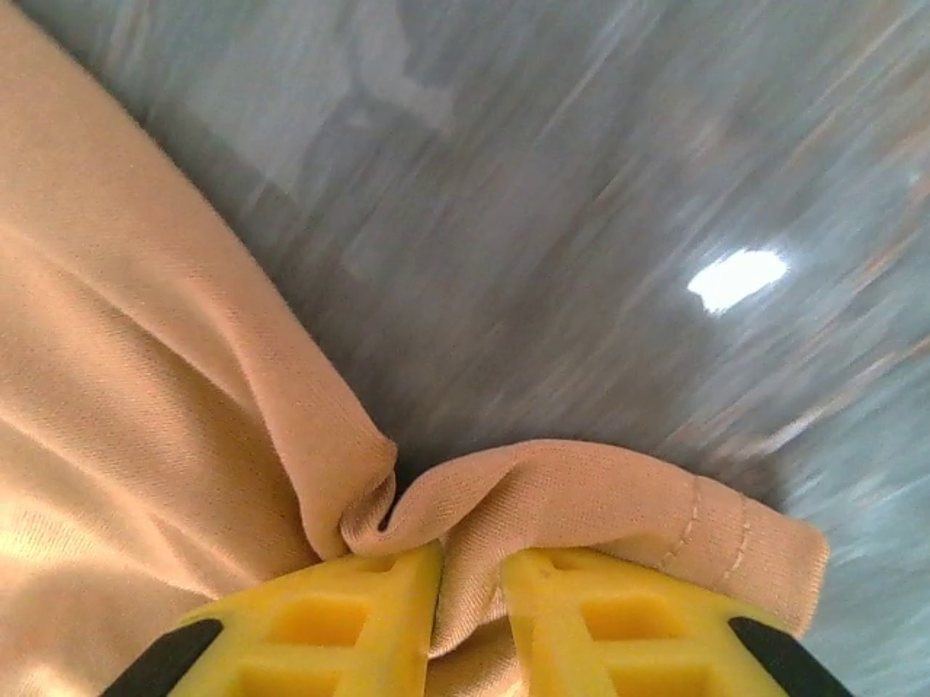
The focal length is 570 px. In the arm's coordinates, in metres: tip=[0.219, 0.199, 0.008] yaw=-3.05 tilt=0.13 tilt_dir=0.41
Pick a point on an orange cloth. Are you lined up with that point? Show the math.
Orange cloth: at (480, 553)
Spot straight below the gripper: (473, 557)
Offset right in the picture ≈ 0.002 m
Offset up in the picture ≈ 0.015 m
Picture right, in the arm's axes = (cos(yaw), sin(yaw)) = (cos(-3.05), sin(-3.05)) = (-0.996, -0.091)
Picture up, in the arm's axes = (-sin(yaw), cos(yaw)) = (0.091, -0.996)
Move = offset right × picture right + offset up × picture up = 0.002 × (-0.996, -0.091) + 0.015 × (0.091, -0.996) = (-0.001, -0.015) m
New position = tip + move = (0.219, 0.199) + (-0.001, -0.015) = (0.218, 0.184) m
Distance to move = √((-0.001)² + (-0.015)²) = 0.015 m
Lined up (within 0.02 m)? 0.015 < 0.02, so yes
